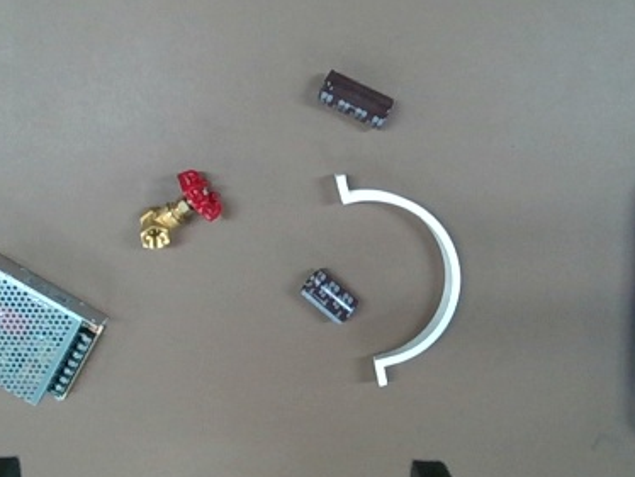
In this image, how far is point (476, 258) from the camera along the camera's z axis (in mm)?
626

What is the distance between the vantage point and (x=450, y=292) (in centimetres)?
60.8

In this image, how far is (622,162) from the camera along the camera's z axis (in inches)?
24.47

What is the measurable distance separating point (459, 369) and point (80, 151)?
411 millimetres

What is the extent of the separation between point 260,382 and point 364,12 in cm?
35.4

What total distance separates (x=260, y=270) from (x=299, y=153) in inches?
4.51

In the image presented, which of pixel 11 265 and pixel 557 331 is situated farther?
pixel 557 331

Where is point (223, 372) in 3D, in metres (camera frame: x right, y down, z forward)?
(-0.092, 0.129, 0.627)

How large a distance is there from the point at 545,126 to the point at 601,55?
0.077 m

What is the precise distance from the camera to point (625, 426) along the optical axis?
25.86 inches

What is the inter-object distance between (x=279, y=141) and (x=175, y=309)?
0.186 metres

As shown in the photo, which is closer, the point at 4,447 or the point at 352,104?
the point at 352,104

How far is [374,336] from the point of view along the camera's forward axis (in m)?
0.630

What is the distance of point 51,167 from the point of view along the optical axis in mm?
592

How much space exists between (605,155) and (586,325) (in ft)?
0.519

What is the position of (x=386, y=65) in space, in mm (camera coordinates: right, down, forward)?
(60, -154, 598)

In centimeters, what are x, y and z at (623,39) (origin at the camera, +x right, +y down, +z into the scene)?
(26.8, -17.5, 60.7)

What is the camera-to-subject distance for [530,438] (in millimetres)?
653

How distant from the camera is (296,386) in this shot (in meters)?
0.633

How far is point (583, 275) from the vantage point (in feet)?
2.080
